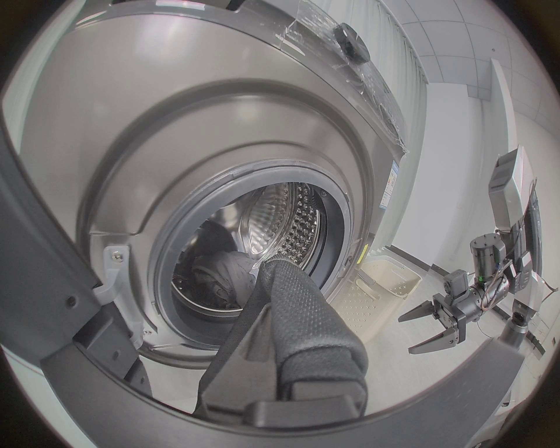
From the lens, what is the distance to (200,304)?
0.251 meters

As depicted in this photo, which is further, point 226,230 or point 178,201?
point 226,230

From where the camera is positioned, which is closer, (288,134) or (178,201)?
(178,201)

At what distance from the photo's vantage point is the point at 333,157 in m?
0.178

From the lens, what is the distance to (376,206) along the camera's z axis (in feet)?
0.966

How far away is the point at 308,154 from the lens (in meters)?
0.156

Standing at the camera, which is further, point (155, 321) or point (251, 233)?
point (251, 233)

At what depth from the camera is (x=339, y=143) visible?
172mm

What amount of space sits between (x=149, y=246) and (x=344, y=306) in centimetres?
73.3

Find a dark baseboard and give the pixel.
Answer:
(417, 261)

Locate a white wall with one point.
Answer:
(449, 176)

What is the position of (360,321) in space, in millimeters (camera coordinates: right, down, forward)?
(338, 406, 515)

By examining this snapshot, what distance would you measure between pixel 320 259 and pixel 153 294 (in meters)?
0.311

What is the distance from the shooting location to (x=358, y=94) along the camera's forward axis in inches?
5.59

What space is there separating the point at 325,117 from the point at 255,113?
0.084 metres

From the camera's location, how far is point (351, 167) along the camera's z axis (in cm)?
20.5

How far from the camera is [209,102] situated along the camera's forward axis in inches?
3.38

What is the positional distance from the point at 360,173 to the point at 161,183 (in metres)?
0.257

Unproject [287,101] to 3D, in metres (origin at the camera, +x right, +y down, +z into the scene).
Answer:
(0.008, -0.112, 0.116)
